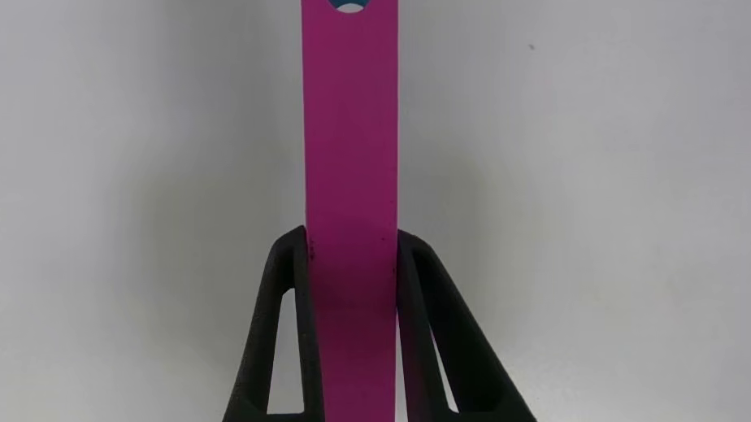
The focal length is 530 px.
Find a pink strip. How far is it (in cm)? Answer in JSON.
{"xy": [349, 38], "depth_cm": 10.4}
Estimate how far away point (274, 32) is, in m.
0.148
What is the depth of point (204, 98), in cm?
15.0
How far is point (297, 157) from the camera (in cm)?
15.3
